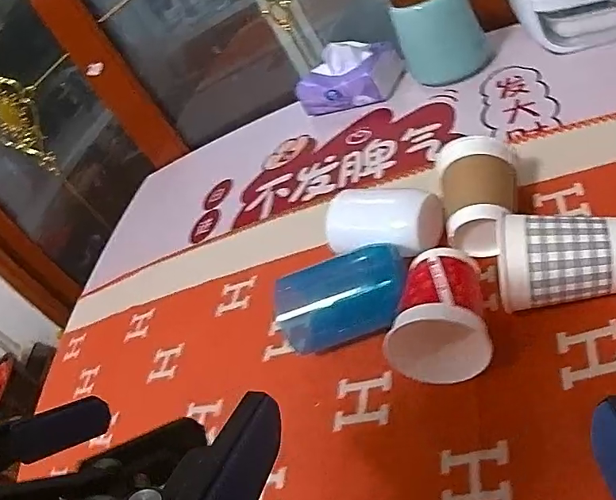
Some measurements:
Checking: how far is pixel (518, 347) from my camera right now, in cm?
32.7 centimetres
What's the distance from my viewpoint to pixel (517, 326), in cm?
33.8 centimetres
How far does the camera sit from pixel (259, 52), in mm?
861 millimetres
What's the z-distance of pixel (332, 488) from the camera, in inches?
13.2 inches
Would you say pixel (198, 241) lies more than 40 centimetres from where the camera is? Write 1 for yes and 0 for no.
1
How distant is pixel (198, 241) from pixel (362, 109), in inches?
12.0 inches
